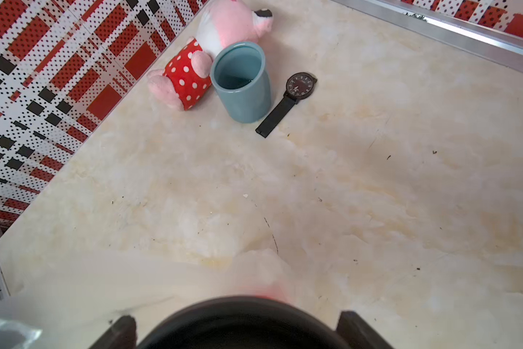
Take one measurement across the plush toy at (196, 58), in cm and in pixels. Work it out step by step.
Physical size ≈ 17.6 cm
Edges: (157, 97), (248, 7)
Size in pixels = sqrt((248 - 157)^2 + (97 - 7)^2) = 128 px
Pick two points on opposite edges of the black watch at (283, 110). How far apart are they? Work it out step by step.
Physical size ≈ 10.8 cm
Edges: (267, 136), (308, 73)
Size in pixels = sqrt((308 - 267)^2 + (136 - 73)^2) = 75 px
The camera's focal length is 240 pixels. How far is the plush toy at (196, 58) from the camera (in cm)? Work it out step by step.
Distance from the camera = focal length * physical size / size in pixels = 240 * 17.6 / 128 = 33.0 cm
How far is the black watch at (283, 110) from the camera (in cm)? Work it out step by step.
Distance from the camera = focal length * physical size / size in pixels = 240 * 10.8 / 75 = 34.6 cm
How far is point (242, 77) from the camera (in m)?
0.364
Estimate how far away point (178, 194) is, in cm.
37.9
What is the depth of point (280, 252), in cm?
31.0
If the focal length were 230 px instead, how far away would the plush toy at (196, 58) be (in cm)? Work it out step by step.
Distance from the camera = focal length * physical size / size in pixels = 230 * 17.6 / 128 = 31.6 cm
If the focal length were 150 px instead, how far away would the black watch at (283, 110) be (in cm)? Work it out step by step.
Distance from the camera = focal length * physical size / size in pixels = 150 * 10.8 / 75 = 21.6 cm
